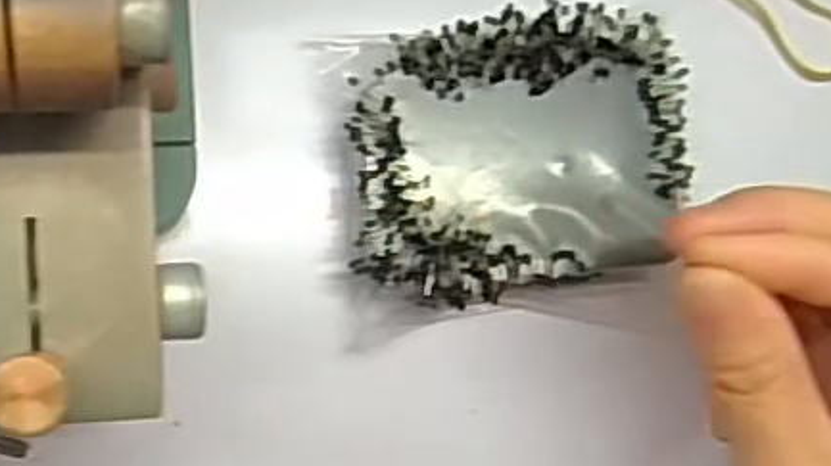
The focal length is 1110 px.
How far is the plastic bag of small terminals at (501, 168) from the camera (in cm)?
29.3
